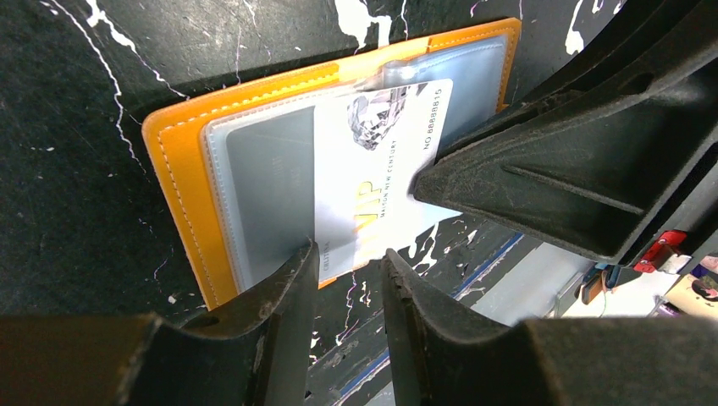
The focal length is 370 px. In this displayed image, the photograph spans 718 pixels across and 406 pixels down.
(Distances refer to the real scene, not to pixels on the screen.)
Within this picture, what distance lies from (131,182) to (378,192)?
0.283 ft

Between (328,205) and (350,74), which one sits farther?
(328,205)

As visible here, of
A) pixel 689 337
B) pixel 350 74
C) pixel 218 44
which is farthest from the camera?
pixel 350 74

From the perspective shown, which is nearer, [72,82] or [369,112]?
[72,82]

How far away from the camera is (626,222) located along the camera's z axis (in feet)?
0.434

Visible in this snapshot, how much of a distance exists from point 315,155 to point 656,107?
0.111m

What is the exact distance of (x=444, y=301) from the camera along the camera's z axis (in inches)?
3.46

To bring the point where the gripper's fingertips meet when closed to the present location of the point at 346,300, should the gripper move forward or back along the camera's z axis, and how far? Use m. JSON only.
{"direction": "forward", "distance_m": 0.052}

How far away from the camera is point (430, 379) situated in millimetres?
56

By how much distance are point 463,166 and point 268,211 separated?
74 millimetres

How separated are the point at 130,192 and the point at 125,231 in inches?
0.49

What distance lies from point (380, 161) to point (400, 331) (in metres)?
0.070

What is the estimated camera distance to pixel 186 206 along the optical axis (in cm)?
10.7

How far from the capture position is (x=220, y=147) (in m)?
0.102

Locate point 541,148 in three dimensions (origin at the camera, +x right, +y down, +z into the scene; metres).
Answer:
(0.069, -0.021, 0.132)

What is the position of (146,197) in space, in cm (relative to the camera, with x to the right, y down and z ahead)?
(-5.8, -0.3, 10.2)

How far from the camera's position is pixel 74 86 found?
7.9 cm

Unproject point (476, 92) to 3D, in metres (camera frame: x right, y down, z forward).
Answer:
(0.055, -0.050, 0.161)

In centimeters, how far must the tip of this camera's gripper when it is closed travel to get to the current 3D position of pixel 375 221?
1.9

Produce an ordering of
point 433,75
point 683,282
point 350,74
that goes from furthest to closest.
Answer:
1. point 683,282
2. point 433,75
3. point 350,74

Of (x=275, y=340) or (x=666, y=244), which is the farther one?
(x=666, y=244)

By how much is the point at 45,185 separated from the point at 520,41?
0.191 meters

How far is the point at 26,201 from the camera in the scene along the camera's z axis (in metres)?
0.084

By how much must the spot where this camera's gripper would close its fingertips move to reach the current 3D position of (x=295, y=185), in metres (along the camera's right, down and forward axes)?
(-0.017, -0.025, -0.024)

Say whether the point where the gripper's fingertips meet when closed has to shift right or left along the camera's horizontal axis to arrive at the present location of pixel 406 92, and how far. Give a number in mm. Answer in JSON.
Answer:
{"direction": "right", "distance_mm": 21}

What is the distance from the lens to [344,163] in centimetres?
13.0

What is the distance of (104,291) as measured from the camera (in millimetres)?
108
